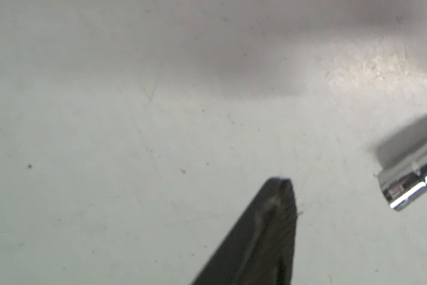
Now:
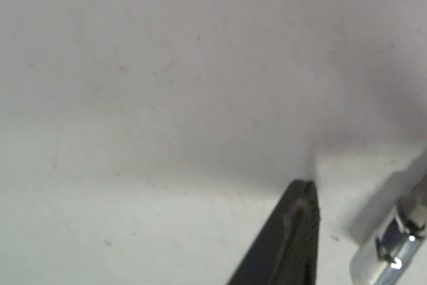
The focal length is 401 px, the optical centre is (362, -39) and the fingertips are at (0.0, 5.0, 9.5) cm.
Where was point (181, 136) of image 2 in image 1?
[264, 80]
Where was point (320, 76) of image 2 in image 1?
[386, 36]
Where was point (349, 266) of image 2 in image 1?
[381, 182]
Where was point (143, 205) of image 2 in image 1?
[220, 139]
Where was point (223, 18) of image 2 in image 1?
out of view
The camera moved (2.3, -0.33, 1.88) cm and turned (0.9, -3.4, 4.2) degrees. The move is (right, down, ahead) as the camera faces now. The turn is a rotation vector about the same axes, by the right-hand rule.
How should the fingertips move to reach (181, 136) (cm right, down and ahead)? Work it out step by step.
Same point in image 1: (264, 80)
Lens distortion: small
With the camera's turn undone = (264, 80) rotated by (-0.9, 3.4, -4.2) degrees = (298, 91)
Shift in x = 298 - 181 = 117 px
Pixels from centre = 298 - 362 = -64 px
Depth = (focal length * move right - pixels from centre * move ahead) / shift = (401 * 2.3 - (-64) * 1.88) / 117 = (922.3 - (-120.32)) / 117 = 1042.62 / 117 = 8.9 cm
Right of the camera ~ -4.0 cm
Down from the camera ~ 3.6 cm
From the fingertips = (right, down, depth) - fingertips = (-4.0, 3.6, 8.9) - (0.0, 5.0, 9.5) = (-4.0, -1.4, -0.6) cm
Between the fingers? maybe
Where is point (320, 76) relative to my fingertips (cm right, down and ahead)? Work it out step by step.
Same point in image 1: (386, 36)
Lens distortion: small
With the camera's turn undone = (386, 36) rotated by (-0.9, 3.4, -4.2) degrees = (416, 40)
Shift in x = 416 - 320 = 96 px
Pixels from centre = 416 - 362 = 54 px
Depth = (focal length * move right - pixels from centre * move ahead) / shift = (401 * 2.3 - 54 * 1.88) / 96 = (922.3 - 101.52) / 96 = 820.78 / 96 = 8.5 cm
Right of the camera = (x - centre x) * depth / focal length = (320 - 362) * 8.5 / 401 = -0.9 cm
Down from the camera = (y - centre y) * depth / focal length = (76 - (-39)) * 8.5 / 401 = 2.4 cm
From the fingertips = (right, down, depth) - fingertips = (-0.9, 2.4, 8.5) - (0.0, 5.0, 9.5) = (-0.9, -2.6, -1.0) cm
Between the fingers? no
